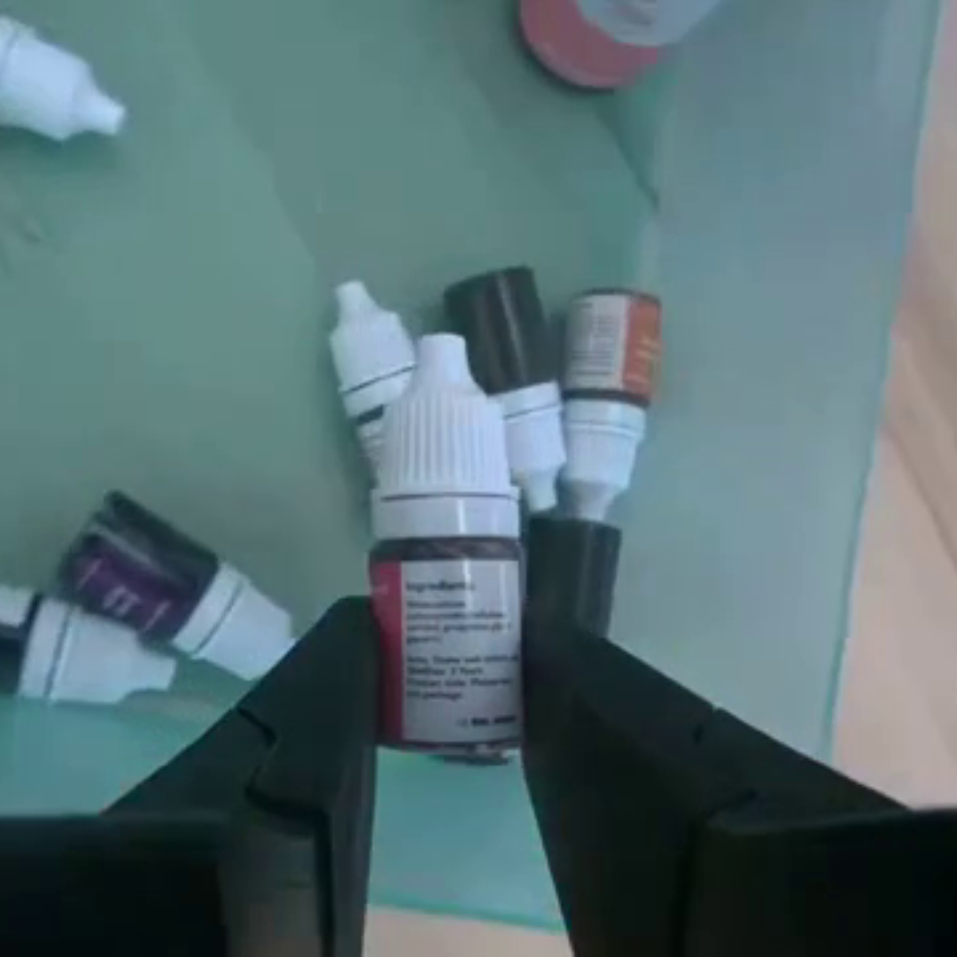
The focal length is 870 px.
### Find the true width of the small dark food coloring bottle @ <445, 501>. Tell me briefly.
0.016 m

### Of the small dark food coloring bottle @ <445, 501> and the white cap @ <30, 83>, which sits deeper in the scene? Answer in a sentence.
That would be the white cap.

